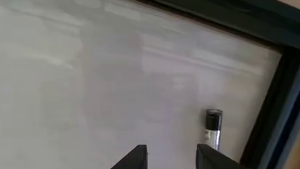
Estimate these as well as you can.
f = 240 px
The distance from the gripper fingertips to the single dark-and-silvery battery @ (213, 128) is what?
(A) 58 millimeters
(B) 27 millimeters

A

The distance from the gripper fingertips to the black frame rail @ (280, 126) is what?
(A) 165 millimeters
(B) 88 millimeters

B

